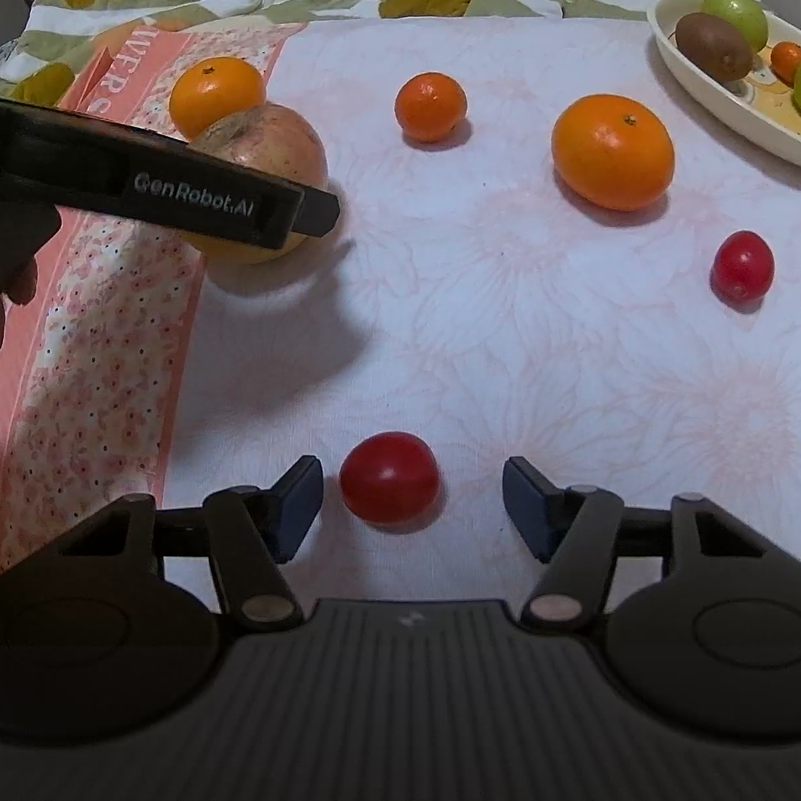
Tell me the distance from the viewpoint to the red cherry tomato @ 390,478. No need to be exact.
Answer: 15 cm
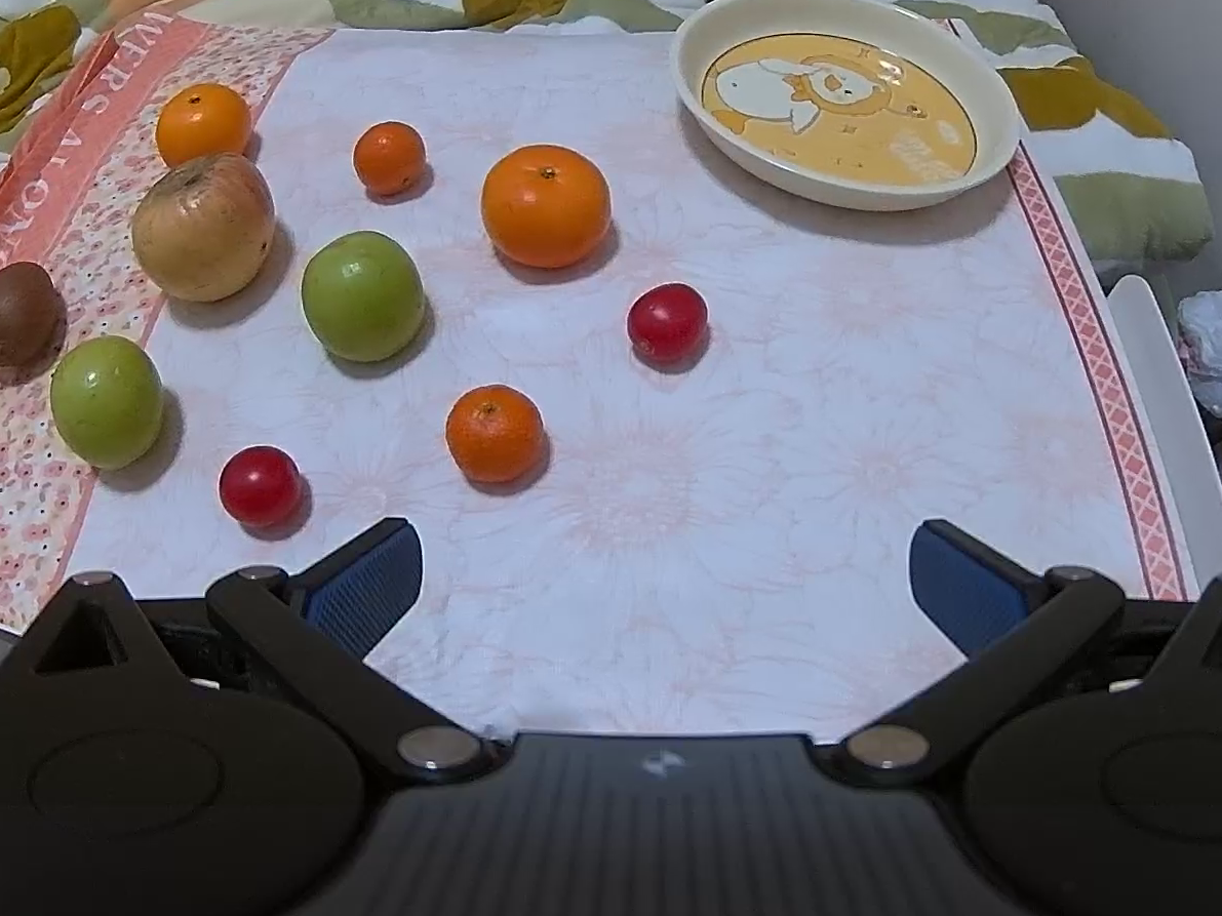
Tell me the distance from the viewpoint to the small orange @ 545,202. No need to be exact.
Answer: 32 cm
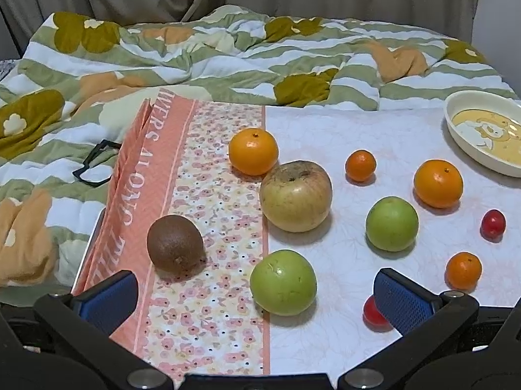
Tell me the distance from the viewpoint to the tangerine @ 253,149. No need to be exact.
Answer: 42 cm
